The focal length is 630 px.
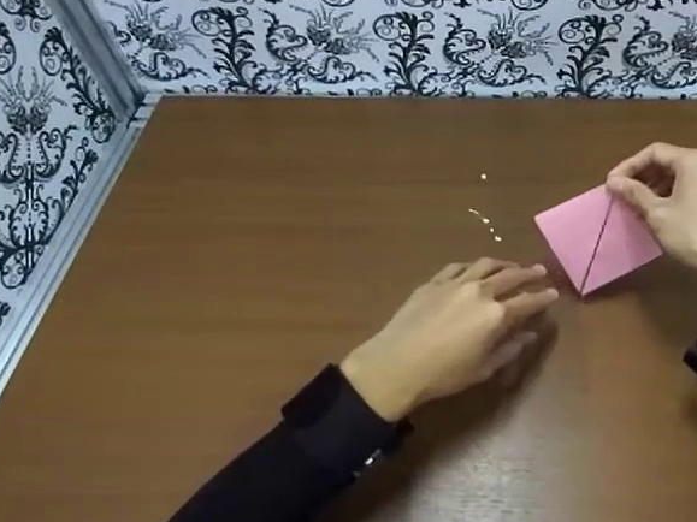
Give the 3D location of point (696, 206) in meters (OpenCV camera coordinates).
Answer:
(0.282, -0.043, 0.468)

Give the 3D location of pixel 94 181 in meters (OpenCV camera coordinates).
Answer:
(-0.326, -0.108, 0.935)

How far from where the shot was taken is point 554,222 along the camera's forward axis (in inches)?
23.43

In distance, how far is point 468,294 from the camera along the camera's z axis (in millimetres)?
506

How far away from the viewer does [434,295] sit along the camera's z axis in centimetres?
51.9

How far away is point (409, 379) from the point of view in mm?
482

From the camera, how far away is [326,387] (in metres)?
0.496

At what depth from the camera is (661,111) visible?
78.9 cm

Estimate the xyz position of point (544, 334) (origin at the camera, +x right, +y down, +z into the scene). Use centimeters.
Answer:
(19.4, 7.5, 60.7)

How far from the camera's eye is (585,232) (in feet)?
1.918

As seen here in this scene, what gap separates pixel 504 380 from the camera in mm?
596

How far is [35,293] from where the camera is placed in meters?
0.835
